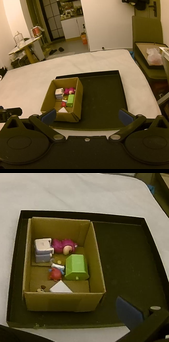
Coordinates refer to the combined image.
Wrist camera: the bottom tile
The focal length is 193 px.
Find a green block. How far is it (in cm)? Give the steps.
Location: (77, 267)
Edges: (76, 254), (76, 280)
Size in pixels = 280 - 254 = 26 px
Actual size: about 5.7 cm
Distance = focal length * actual size / size in pixels = 193 * 5.7 / 26 = 42.3 cm
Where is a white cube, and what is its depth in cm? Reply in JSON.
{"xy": [44, 245], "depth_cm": 43.6}
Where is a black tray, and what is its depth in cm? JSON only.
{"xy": [132, 264], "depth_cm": 49.1}
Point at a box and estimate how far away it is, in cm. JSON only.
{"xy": [64, 301], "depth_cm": 34.4}
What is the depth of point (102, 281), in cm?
34.4
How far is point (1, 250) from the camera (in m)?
0.488
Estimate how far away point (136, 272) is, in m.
0.477
